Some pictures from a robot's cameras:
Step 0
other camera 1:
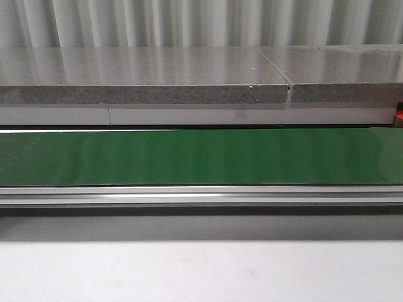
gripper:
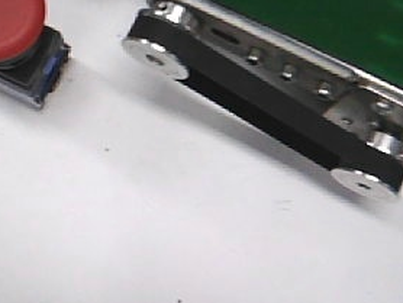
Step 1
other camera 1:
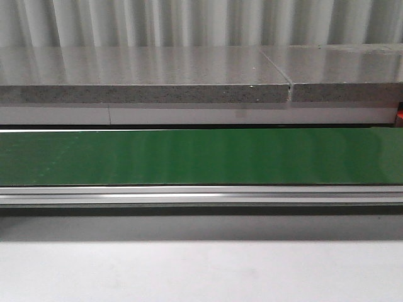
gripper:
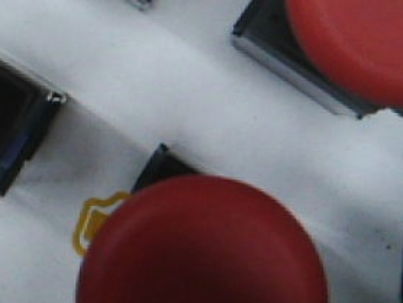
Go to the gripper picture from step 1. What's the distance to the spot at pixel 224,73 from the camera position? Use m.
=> 0.182 m.
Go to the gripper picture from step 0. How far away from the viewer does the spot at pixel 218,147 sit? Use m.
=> 0.318 m or so.
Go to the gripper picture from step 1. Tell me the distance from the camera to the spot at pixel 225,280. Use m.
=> Approximately 0.107 m.
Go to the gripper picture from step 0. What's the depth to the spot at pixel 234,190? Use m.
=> Its depth is about 0.315 m.
